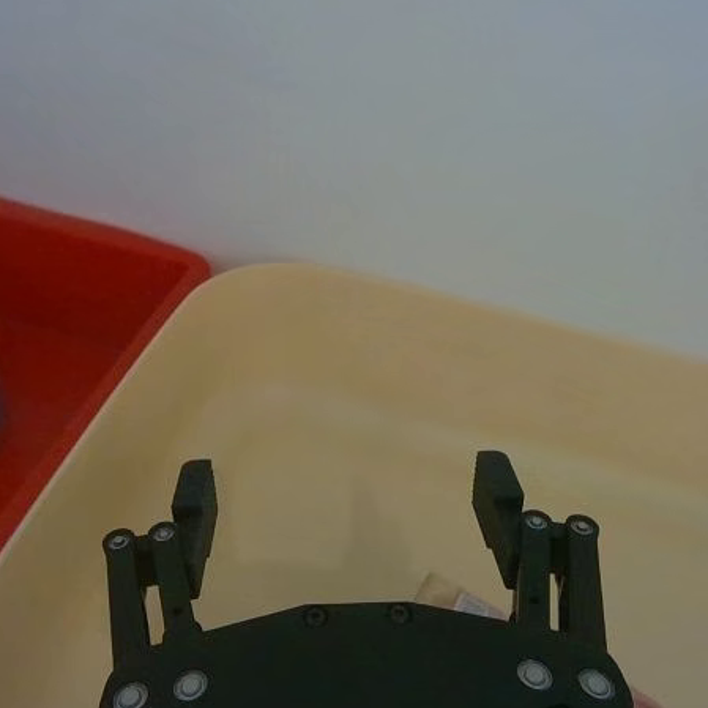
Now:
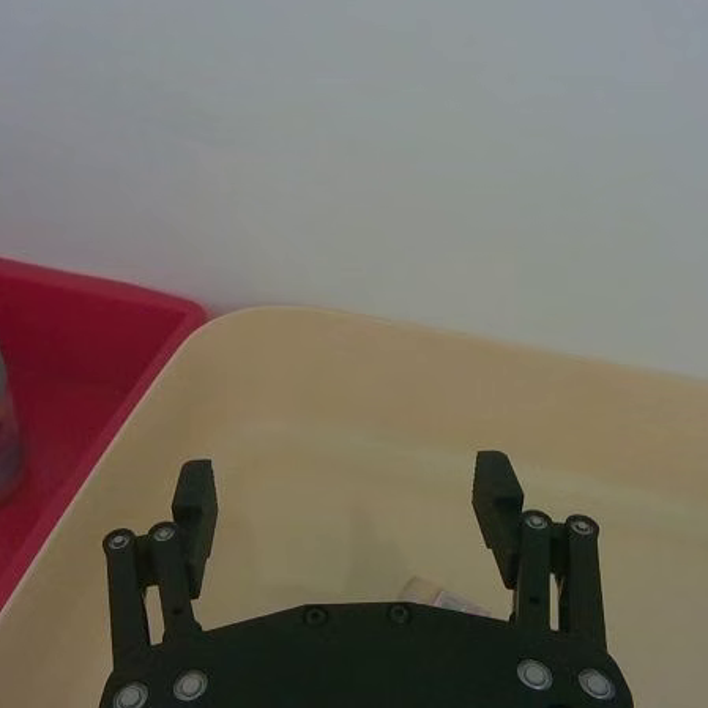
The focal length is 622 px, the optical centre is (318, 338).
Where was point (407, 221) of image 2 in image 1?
[440, 180]
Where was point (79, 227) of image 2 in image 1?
[73, 164]
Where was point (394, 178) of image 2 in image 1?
[431, 131]
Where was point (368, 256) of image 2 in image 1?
[392, 216]
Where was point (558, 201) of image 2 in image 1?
[611, 168]
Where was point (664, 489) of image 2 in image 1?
[683, 484]
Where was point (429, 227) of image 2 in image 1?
[463, 188]
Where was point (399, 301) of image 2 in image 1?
[421, 268]
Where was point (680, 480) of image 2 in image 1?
[701, 475]
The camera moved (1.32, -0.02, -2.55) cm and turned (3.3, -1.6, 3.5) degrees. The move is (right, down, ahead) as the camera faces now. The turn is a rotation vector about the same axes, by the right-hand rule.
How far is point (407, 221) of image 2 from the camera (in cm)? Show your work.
Same point in image 1: (440, 180)
Lens distortion: small
Corrected for the turn = (440, 180) rotated by (-3.3, 1.6, -3.5) degrees = (448, 209)
Shift in x = 448 - 407 = 41 px
Pixels from centre = 448 - 318 = 130 px
Depth = (focal length * move right - pixels from centre * move ahead) / shift = (622 * 1.32 - 130 * (-2.55)) / 41 = (821.04 - (-331.5)) / 41 = 1152.54 / 41 = 28.1 cm
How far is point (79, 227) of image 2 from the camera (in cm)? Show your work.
Same point in image 1: (73, 164)
Lens distortion: small
Corrected for the turn = (73, 164) rotated by (-3.3, 1.6, -3.5) degrees = (87, 218)
Shift in y = 218 - 227 = -9 px, too small to triangulate
Depth by eye ≈ 33.3 cm
